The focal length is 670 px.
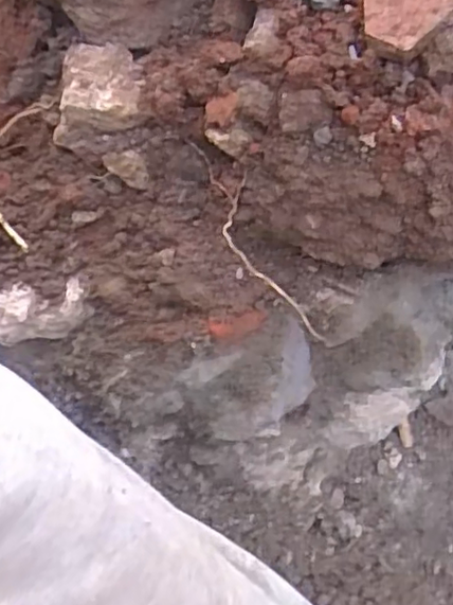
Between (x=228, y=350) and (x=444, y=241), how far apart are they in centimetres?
10.9

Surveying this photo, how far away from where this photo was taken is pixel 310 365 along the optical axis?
1.125 ft

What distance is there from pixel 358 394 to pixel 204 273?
0.360 feet

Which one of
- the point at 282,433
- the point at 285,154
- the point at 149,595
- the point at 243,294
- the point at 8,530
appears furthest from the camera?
the point at 282,433

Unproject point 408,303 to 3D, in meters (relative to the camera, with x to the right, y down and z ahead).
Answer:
(0.090, 0.000, 0.327)

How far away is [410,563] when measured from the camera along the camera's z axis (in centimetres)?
40.5

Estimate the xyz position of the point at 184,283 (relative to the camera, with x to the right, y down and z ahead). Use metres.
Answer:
(-0.017, -0.009, 0.293)

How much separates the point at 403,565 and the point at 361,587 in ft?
0.09

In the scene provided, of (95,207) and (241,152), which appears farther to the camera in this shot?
(95,207)

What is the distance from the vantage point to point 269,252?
0.31 meters

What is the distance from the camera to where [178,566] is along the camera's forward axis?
0.694ft

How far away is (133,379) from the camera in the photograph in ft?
1.04

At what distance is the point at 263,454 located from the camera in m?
0.36

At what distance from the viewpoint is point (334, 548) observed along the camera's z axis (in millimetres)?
396

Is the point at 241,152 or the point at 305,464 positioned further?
the point at 305,464

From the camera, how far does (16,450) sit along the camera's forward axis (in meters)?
0.19

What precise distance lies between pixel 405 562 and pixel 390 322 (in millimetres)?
162

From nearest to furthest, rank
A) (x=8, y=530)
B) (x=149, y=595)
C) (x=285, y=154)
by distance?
(x=8, y=530) → (x=149, y=595) → (x=285, y=154)

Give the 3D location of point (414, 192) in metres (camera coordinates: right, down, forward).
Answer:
(0.075, -0.044, 0.259)

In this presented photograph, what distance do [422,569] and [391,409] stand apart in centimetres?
11.1

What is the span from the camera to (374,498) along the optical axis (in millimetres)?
392

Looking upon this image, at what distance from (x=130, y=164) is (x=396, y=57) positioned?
125 millimetres
